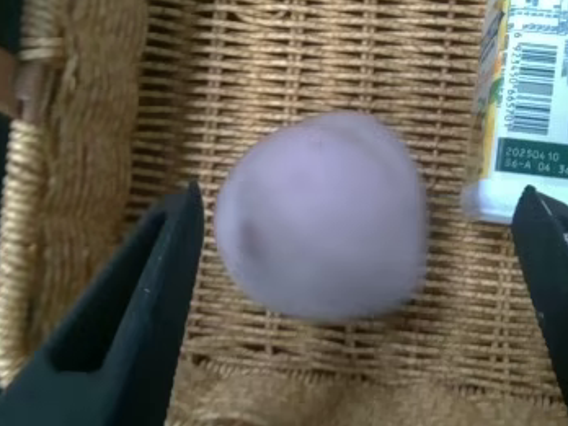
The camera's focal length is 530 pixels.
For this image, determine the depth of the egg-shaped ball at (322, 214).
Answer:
It's about 15.6cm away.
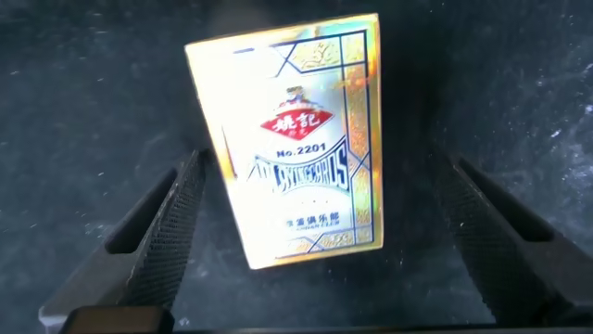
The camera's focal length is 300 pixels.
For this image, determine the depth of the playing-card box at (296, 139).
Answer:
It's about 10.8cm away.
